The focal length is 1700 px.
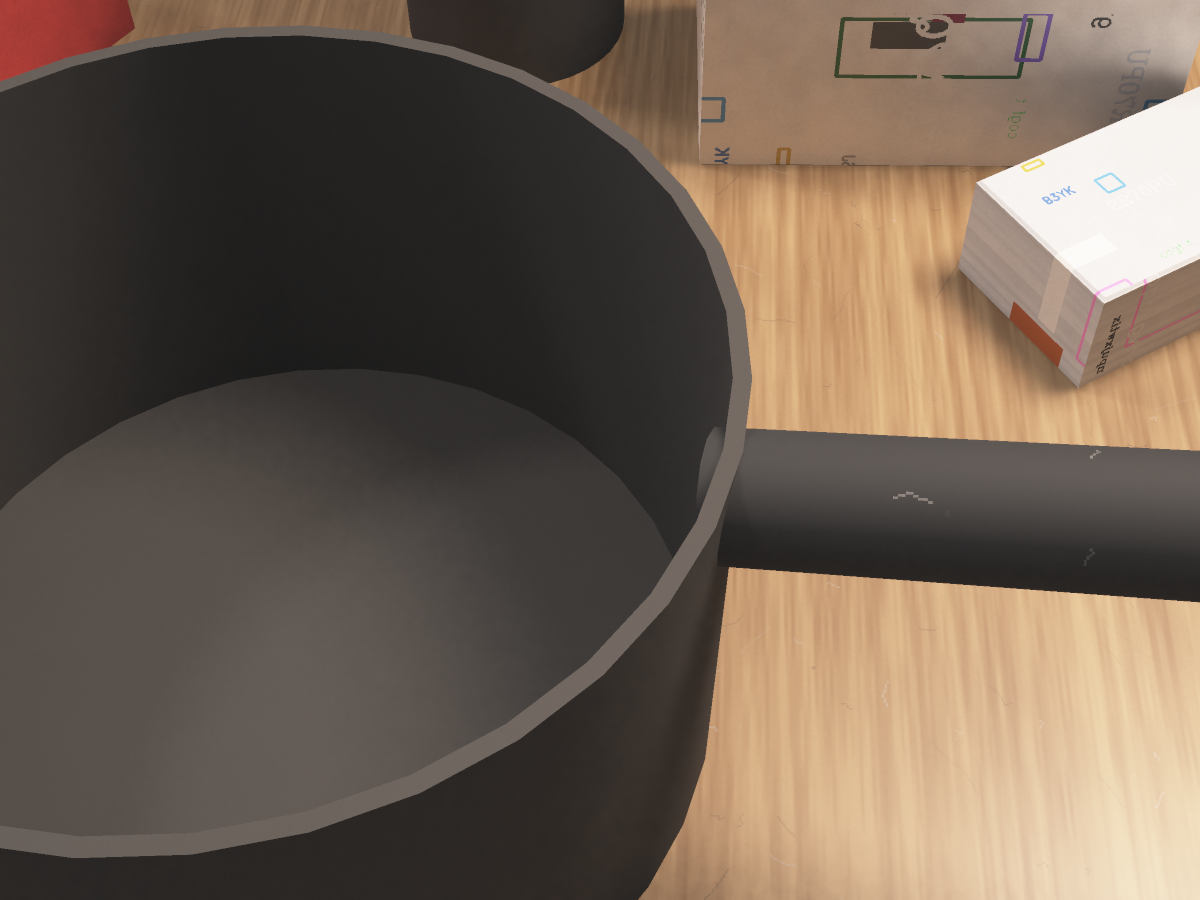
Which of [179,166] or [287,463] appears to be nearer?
[179,166]

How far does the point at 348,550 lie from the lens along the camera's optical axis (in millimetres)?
357

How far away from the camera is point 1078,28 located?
1.314 ft

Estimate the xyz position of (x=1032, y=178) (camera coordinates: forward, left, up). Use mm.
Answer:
(389, -99, 62)

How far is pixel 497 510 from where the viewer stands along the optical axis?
1.191 ft

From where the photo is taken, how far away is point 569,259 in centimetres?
33.5

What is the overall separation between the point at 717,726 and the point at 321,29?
154mm

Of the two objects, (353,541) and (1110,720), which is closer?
(1110,720)

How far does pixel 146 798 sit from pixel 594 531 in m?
0.104

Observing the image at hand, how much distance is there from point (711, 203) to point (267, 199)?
12.4 centimetres

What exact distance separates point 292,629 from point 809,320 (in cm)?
14.2

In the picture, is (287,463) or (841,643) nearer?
(841,643)

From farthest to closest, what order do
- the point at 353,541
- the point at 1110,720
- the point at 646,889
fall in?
the point at 353,541 > the point at 1110,720 > the point at 646,889

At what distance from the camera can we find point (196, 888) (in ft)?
0.733

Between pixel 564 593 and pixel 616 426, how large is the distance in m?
0.037

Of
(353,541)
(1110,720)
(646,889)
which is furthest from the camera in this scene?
(353,541)

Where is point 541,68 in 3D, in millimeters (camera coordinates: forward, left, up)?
(454, 16, 102)

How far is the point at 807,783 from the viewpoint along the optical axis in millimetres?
326

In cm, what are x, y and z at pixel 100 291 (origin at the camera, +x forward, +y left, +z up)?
(35.3, 10.4, 3.3)

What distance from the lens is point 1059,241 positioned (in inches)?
14.81

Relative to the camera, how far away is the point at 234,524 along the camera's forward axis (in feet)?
1.186

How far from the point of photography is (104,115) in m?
0.325

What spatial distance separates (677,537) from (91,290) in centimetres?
13.1
